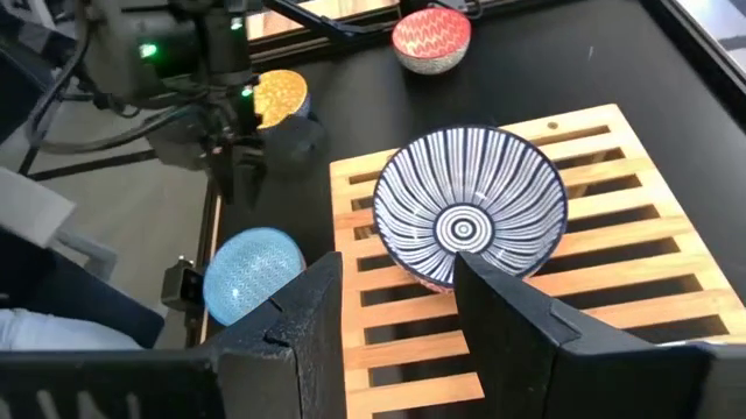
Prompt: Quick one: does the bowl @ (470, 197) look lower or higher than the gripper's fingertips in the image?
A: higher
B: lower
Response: A

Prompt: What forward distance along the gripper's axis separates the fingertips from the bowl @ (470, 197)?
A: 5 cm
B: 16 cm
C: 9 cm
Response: B

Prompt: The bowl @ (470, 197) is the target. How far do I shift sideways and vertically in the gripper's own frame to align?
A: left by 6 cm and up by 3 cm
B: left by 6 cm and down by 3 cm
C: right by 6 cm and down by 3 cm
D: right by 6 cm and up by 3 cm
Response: C

